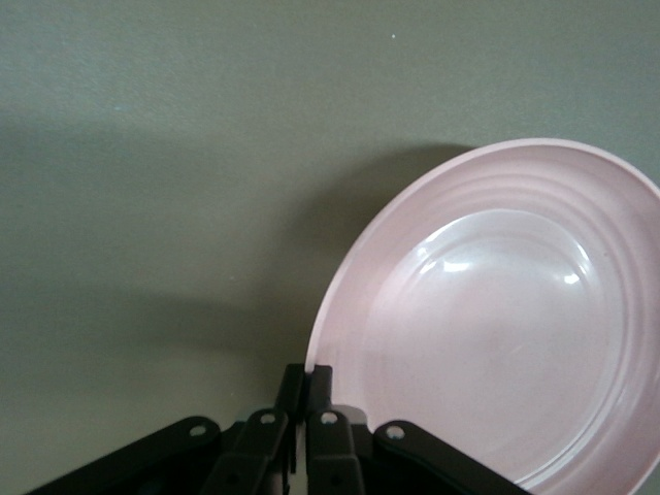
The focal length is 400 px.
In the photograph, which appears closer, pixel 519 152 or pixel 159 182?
pixel 519 152

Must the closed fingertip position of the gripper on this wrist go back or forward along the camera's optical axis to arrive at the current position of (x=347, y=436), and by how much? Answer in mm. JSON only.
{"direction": "back", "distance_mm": 52}

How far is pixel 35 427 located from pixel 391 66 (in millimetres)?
264

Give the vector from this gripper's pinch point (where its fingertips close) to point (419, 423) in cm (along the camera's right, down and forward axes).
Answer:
(5.1, 1.9, 2.5)

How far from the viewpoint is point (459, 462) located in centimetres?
9.9

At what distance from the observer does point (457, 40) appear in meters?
0.18

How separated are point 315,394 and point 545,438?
0.13 metres

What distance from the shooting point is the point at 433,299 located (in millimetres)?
180

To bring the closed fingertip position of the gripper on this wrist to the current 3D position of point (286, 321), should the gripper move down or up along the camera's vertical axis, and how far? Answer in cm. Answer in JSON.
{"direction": "up", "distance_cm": 2.6}

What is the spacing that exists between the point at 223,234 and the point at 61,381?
12.0cm

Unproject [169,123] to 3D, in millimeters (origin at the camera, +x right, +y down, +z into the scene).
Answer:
(-76, -60, 184)

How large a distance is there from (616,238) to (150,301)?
22.4cm

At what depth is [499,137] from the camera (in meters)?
0.20

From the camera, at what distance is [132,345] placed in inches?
8.22

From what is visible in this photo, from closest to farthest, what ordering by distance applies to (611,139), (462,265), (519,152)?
1. (519,152)
2. (462,265)
3. (611,139)

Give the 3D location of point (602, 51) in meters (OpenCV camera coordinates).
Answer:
(0.129, -0.096, 0.189)

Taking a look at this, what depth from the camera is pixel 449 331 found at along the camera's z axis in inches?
7.26

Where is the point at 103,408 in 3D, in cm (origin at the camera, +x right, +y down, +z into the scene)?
(-12.5, 8.6, 21.6)

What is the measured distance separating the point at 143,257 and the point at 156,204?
28mm

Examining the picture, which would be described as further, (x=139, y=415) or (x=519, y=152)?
(x=139, y=415)

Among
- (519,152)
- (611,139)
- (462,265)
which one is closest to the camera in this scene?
(519,152)

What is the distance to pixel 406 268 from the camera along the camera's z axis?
0.18 metres

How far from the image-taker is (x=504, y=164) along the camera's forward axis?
161mm

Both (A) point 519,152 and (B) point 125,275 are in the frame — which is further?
(B) point 125,275

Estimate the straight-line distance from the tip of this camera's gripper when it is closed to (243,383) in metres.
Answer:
0.07

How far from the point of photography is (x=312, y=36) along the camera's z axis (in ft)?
0.59

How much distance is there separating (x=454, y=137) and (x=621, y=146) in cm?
8.7
